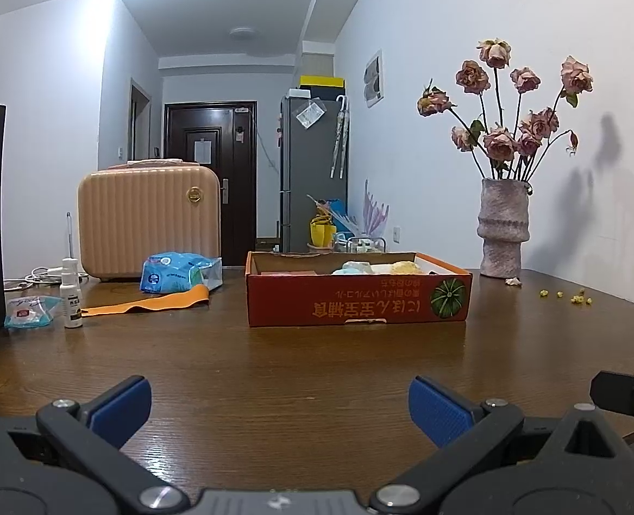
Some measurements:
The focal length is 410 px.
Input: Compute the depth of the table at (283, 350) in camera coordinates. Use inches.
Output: 17.8 inches
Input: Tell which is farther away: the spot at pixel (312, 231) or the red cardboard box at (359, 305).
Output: The spot at pixel (312, 231)
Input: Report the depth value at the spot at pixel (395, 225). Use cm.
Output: 234.9 centimetres
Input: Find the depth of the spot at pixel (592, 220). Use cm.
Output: 83.9 centimetres
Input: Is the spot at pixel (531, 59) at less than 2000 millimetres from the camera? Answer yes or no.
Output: Yes
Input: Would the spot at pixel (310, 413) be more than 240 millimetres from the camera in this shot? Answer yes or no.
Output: Yes
